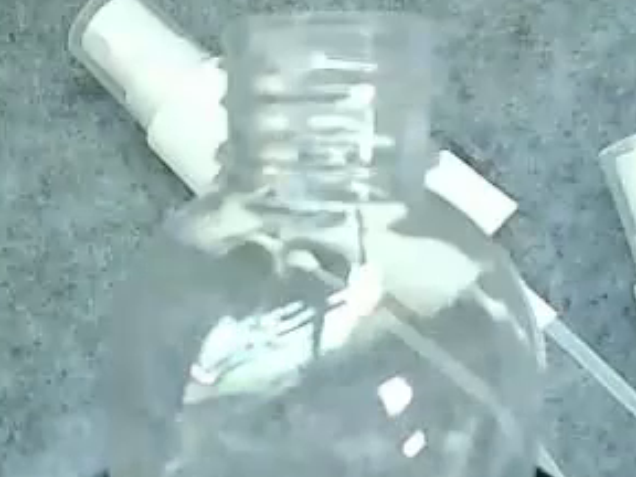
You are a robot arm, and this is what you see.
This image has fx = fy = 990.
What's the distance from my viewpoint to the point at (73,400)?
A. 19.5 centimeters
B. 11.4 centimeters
A
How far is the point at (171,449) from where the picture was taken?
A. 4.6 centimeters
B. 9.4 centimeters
B
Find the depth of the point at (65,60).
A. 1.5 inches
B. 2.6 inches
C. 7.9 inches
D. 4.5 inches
C
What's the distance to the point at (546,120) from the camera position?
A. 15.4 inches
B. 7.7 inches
B
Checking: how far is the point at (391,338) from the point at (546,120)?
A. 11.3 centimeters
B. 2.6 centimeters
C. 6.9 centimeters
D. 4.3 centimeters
A
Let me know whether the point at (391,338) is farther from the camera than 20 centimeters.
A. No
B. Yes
A
